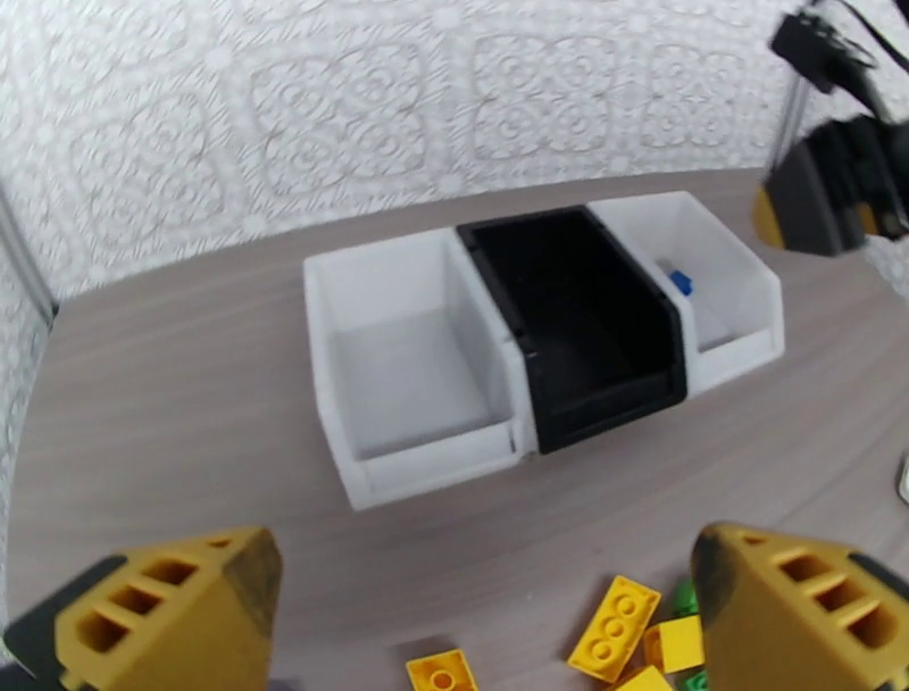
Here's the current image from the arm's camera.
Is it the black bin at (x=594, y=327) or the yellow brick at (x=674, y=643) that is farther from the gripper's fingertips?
black bin

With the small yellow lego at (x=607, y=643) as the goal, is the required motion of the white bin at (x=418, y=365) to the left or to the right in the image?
right

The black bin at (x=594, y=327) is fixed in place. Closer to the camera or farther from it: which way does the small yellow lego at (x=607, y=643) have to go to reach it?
farther

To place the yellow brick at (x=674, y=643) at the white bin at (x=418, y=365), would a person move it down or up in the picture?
up

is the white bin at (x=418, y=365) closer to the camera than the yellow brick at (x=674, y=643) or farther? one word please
farther

